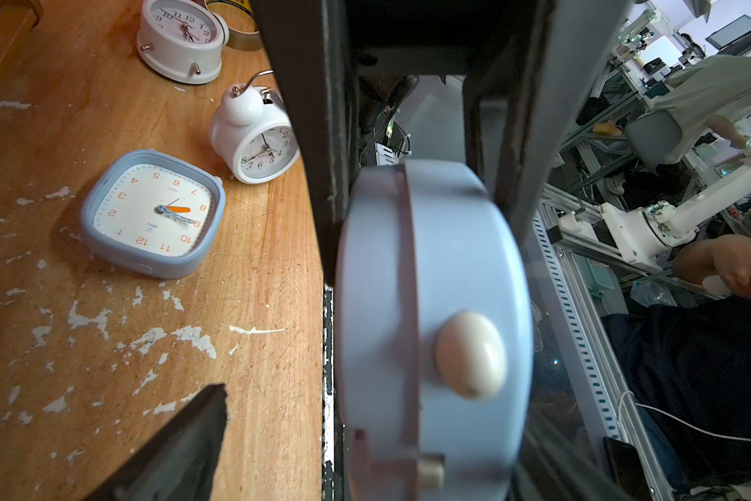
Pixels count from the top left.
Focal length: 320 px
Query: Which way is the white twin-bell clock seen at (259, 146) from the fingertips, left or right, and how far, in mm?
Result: 93 millimetres to the left.
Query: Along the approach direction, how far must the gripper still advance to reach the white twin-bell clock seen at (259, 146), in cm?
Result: 24.8 centimetres.
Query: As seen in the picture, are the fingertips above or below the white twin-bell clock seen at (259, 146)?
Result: Below.
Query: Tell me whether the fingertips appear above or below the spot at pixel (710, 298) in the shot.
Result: Below.
